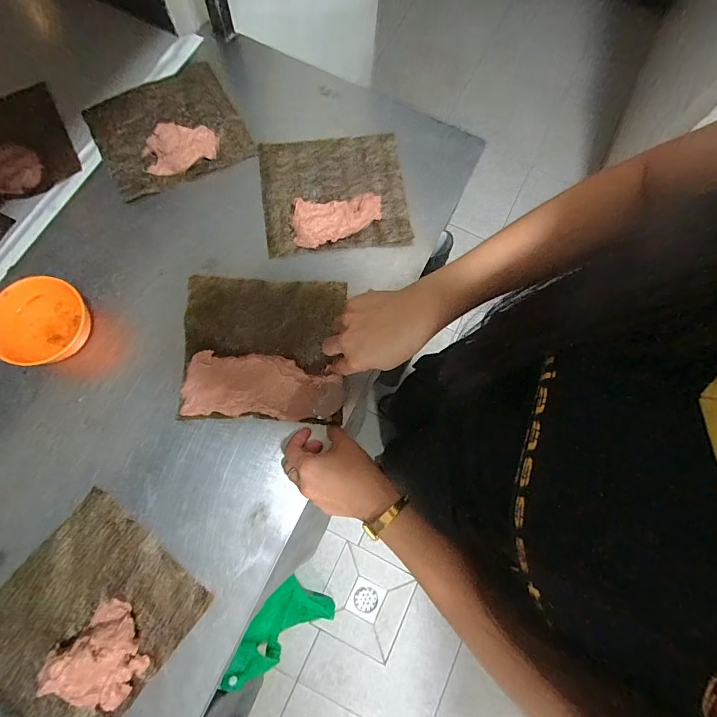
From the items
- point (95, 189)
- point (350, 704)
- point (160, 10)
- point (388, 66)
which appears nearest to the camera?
point (95, 189)

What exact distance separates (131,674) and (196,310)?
391mm

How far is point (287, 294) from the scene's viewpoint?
0.496 metres

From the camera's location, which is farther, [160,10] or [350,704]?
[350,704]

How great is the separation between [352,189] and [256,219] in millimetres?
144

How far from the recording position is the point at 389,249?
535mm

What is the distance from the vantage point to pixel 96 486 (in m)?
0.431

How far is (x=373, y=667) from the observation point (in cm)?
110.3

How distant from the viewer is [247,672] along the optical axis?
89.9cm

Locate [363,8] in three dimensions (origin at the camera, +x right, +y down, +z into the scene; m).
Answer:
(0.015, -1.062, 1.168)

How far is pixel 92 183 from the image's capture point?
53.3cm

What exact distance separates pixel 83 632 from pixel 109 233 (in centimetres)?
47.7

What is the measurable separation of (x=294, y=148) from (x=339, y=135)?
7.5 centimetres

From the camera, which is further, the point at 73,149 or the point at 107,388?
the point at 73,149

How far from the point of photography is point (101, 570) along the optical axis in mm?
406

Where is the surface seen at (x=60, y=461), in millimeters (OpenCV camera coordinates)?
(-346, 119, 437)

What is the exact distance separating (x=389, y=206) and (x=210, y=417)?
37.9 cm

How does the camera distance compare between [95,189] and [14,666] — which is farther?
[95,189]

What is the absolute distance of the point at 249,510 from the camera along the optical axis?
0.435 metres

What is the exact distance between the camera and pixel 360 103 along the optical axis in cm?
58.1

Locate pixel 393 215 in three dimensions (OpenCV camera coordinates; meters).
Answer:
(0.050, -0.205, 0.547)

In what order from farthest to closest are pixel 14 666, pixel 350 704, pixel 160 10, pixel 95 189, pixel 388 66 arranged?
pixel 388 66 > pixel 350 704 > pixel 160 10 > pixel 95 189 > pixel 14 666

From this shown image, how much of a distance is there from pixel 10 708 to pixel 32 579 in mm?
117
